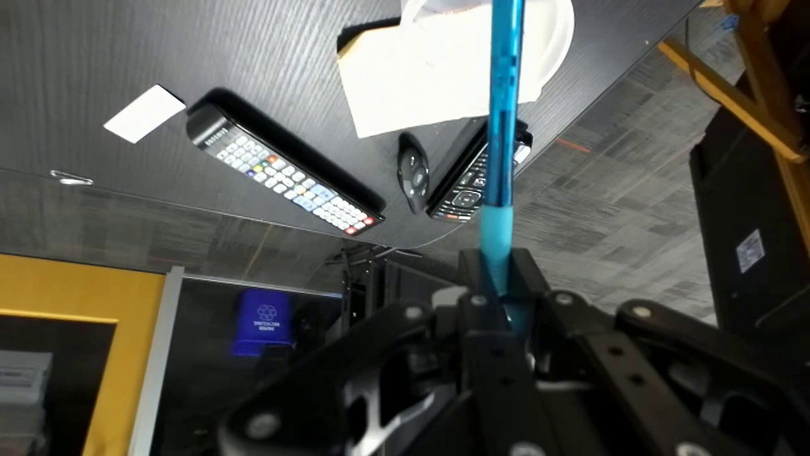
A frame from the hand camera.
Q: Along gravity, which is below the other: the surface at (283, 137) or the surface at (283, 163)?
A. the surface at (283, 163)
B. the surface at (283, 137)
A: B.
